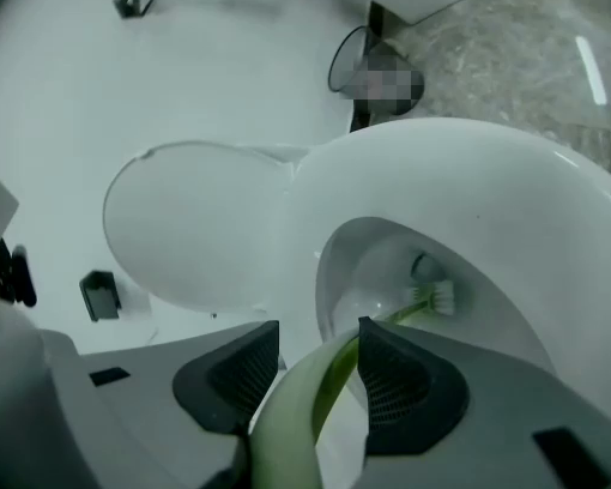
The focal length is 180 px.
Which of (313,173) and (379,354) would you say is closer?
(379,354)

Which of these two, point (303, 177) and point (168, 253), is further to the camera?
point (168, 253)

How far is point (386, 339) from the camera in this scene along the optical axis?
0.08 m

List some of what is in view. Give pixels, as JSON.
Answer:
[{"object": "handle", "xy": [316, 394]}]

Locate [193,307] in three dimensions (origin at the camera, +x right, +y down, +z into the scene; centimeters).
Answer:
(-26.1, 14.9, 37.9)

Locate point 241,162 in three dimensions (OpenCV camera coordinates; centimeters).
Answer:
(-11.7, -14.7, 30.0)

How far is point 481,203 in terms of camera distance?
78 millimetres

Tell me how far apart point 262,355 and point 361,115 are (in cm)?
89.0

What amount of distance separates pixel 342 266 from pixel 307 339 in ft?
0.47

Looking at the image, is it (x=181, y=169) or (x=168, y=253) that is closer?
(x=181, y=169)

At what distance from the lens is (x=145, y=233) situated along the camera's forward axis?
1.032 feet

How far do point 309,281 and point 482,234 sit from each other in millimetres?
236

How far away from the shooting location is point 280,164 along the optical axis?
30.6 centimetres

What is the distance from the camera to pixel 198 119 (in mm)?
475

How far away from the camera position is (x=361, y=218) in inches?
7.43

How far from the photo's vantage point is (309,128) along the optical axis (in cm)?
61.0

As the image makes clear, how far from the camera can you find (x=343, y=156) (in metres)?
0.17

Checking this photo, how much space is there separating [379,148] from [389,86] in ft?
1.91
